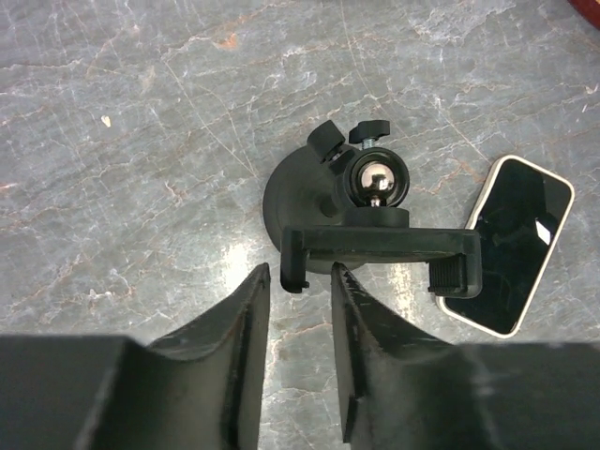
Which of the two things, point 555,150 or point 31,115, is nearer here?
point 31,115

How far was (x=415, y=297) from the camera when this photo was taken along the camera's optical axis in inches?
12.73

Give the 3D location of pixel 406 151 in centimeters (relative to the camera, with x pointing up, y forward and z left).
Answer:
(6.7, 32.6, -9.0)

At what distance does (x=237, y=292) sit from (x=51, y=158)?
295 millimetres

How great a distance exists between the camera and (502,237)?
316mm

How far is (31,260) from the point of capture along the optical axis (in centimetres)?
30.9

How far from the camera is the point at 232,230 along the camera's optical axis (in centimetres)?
31.7

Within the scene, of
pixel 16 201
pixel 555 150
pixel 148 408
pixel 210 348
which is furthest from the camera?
pixel 555 150

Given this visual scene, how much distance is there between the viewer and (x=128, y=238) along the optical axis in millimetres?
313

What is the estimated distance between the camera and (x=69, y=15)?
12.38 inches

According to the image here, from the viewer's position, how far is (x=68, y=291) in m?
0.31

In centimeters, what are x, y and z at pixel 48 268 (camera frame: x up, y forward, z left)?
(-3.6, 30.9, 21.9)

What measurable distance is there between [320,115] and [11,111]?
264 millimetres

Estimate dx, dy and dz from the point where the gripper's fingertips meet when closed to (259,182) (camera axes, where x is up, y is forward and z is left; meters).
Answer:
(0.057, 0.170, 0.038)

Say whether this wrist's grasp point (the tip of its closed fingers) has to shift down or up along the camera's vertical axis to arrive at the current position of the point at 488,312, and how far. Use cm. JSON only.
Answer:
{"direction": "down", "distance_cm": 5.5}

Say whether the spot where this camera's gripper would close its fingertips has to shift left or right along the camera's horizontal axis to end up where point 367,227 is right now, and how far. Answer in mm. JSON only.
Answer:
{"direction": "right", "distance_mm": 25}

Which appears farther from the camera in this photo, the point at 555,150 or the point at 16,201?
the point at 555,150

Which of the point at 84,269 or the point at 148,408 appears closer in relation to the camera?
the point at 148,408

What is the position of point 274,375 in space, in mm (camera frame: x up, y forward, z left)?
(-129, 316, 27)

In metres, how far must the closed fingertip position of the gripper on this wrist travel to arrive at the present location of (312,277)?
0.17

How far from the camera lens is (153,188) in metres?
0.32

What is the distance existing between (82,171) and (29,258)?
3.41 inches

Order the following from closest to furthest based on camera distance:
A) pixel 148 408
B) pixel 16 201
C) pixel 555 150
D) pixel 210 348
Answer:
pixel 148 408 → pixel 210 348 → pixel 16 201 → pixel 555 150

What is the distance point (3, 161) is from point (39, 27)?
0.12 m

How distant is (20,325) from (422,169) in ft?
1.22

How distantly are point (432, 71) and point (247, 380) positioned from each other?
32.7cm

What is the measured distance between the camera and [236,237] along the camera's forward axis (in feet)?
1.04
